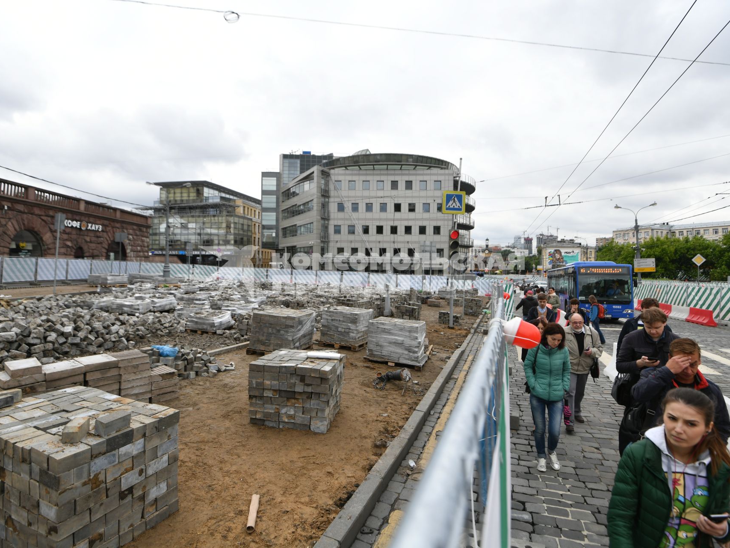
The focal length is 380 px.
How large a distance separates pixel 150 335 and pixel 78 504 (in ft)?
33.4

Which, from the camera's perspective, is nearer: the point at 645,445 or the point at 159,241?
the point at 645,445

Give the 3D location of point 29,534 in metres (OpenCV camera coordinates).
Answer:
(-2.80, 2.17, 3.14)

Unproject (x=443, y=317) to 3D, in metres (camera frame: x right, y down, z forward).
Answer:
(3.84, 2.12, 18.63)

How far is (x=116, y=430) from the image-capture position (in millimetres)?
3423

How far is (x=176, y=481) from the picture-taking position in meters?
3.94

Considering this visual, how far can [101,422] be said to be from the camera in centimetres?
331

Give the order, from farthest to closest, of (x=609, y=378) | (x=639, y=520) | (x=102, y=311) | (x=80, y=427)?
(x=102, y=311) > (x=609, y=378) > (x=80, y=427) > (x=639, y=520)

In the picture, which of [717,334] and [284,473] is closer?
[284,473]

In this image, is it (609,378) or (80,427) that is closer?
(80,427)

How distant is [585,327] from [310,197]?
56.6 m

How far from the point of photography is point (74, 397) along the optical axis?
429 cm

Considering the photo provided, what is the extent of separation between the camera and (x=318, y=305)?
67.1 ft

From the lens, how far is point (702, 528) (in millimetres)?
2314

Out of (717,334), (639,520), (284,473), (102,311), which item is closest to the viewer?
(639,520)

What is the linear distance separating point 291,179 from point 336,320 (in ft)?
235

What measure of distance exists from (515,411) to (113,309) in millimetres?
14937

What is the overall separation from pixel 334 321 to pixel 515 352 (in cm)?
619

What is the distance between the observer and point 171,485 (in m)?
3.93

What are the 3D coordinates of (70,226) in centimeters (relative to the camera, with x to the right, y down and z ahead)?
(-2293, -372, 2932)

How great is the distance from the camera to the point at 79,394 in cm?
438

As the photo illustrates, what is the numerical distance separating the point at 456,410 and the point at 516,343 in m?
3.59

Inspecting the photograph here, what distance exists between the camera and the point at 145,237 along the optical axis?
38.0 meters
